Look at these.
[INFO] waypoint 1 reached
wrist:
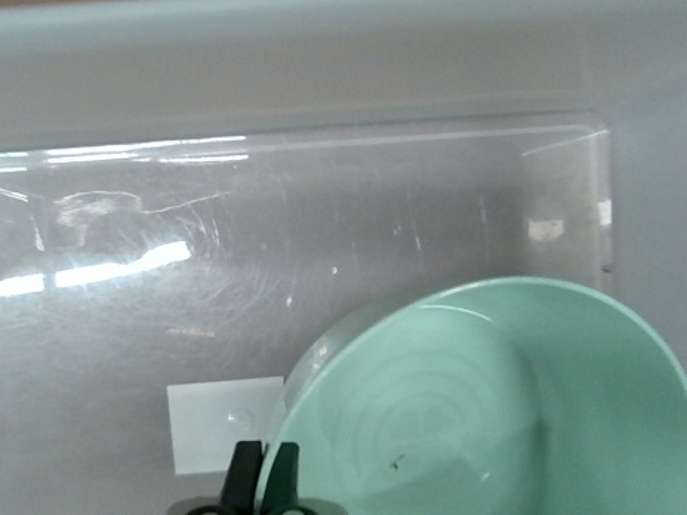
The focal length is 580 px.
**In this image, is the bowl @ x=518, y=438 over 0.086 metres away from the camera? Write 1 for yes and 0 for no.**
1

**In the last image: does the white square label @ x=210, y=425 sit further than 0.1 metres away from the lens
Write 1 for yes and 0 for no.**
1

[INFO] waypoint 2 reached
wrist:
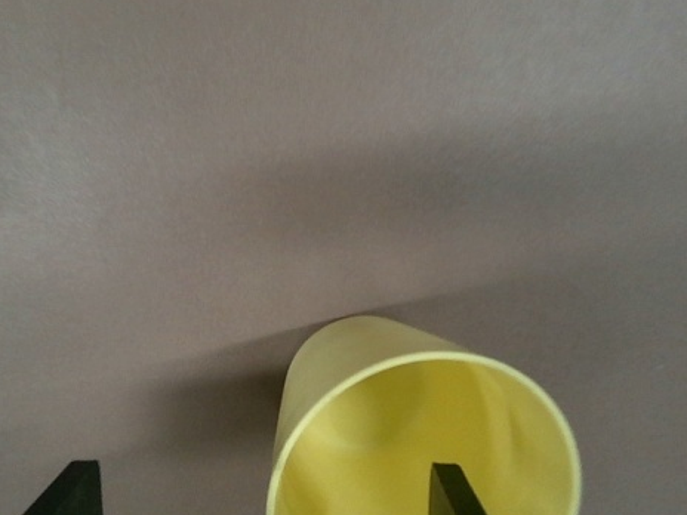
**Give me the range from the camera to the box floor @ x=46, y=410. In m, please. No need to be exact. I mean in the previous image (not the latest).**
Roughly 0.22 metres from the viewpoint.

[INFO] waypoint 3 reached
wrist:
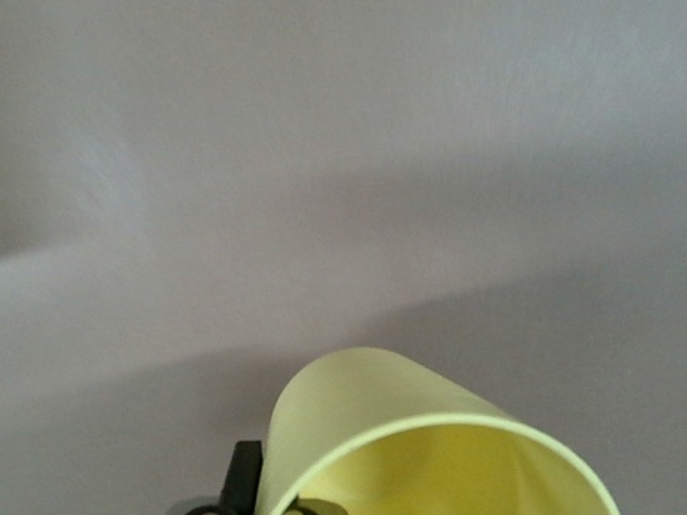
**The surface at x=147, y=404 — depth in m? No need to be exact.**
That's 0.25 metres.

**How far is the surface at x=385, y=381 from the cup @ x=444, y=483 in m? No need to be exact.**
0.06 metres or so.

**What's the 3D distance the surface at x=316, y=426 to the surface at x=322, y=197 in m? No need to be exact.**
Looks like 0.13 metres.

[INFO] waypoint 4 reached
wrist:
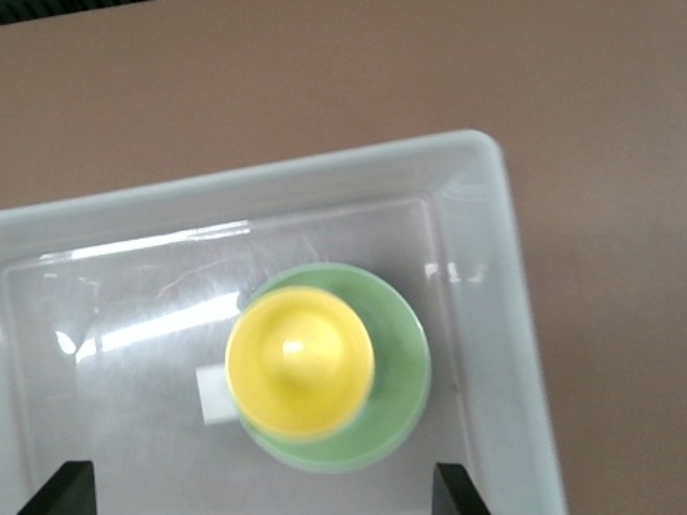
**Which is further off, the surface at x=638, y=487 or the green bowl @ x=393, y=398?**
The surface at x=638, y=487 sits farther back.

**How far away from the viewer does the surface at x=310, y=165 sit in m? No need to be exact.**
The camera is 0.30 metres from the surface at x=310, y=165.

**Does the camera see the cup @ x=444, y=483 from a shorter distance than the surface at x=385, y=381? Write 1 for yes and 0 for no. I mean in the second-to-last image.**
0

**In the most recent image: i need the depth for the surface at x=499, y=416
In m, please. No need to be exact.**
I'd estimate 0.34 metres.

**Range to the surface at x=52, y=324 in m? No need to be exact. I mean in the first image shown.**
Around 0.22 metres.

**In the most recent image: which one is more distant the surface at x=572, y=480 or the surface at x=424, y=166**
The surface at x=572, y=480, I'd say.

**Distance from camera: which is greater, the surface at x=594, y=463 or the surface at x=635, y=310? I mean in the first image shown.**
The surface at x=635, y=310.

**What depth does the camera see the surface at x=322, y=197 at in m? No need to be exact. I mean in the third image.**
It's 0.25 metres away.

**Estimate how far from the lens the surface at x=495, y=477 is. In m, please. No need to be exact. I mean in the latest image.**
0.37 metres or so.

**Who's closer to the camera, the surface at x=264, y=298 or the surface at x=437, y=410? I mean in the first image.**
The surface at x=437, y=410 is the nearer one.

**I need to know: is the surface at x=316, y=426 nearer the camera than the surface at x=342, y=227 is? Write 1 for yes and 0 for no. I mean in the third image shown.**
1

